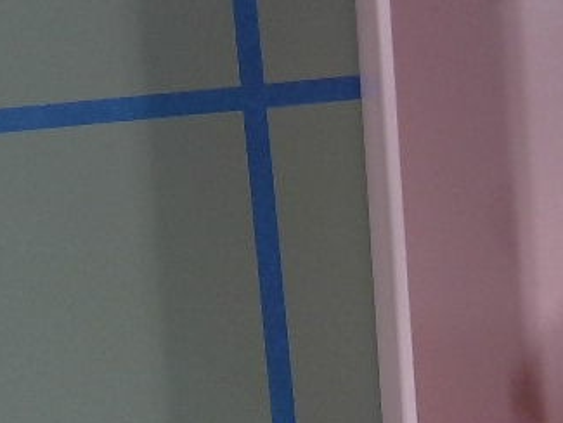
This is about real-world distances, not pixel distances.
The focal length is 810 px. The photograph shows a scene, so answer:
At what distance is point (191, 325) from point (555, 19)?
195mm

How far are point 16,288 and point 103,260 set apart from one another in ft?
0.12

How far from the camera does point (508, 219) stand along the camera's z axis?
0.34 metres

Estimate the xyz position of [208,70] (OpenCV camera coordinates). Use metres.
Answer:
(-0.030, -0.058, 0.342)

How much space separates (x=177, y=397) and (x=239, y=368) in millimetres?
29

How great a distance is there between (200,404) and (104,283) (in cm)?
6.5

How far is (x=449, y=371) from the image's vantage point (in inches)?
13.12

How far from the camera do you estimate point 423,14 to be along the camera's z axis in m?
0.34

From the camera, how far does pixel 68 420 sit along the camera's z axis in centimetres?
32.8

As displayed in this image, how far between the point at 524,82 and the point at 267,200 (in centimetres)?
11.6

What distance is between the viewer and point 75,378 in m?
0.33

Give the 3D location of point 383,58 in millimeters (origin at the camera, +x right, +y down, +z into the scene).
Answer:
(29, -44, 242)

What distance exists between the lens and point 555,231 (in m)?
0.34

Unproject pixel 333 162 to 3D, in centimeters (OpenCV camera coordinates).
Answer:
(2.2, -2.0, 34.1)

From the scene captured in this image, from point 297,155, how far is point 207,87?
47 mm

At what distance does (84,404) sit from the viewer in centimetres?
32.9

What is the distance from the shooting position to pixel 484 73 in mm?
343

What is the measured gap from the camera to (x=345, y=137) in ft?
1.12
